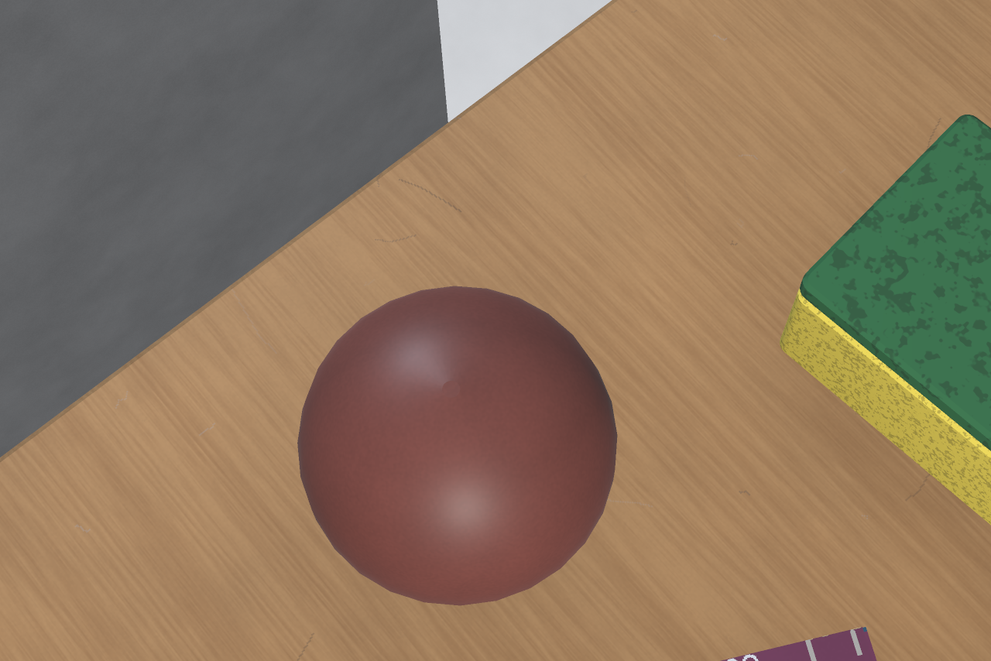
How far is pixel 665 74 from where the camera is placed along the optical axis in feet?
1.38

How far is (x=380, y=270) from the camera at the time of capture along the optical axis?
1.317 ft

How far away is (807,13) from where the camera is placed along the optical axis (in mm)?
427

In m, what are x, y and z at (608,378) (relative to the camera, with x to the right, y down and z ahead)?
(0.026, 0.011, 0.390)

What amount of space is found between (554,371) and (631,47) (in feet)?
0.42

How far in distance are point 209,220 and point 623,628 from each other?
21.27 inches

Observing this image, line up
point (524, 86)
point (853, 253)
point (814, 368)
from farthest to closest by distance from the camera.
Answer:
point (524, 86), point (814, 368), point (853, 253)

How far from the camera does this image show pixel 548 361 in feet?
1.07

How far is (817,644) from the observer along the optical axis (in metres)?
0.35

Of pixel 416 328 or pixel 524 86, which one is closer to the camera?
pixel 416 328

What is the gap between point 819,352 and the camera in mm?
375

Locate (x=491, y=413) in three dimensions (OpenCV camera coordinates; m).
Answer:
(-0.001, 0.016, 0.317)

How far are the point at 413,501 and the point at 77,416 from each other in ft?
0.36

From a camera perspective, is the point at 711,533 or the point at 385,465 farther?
the point at 711,533

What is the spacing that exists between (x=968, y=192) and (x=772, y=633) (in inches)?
4.17

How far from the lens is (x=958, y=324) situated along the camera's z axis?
0.35m

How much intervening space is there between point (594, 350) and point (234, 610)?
0.10 meters

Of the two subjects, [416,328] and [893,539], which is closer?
[416,328]

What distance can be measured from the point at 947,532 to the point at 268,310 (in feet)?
0.54

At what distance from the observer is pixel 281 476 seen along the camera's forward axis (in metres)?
0.38

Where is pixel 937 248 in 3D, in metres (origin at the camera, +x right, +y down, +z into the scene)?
(0.096, -0.018, 0.359)

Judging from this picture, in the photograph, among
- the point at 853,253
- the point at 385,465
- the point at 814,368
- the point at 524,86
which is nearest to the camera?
the point at 385,465

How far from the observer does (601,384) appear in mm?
341
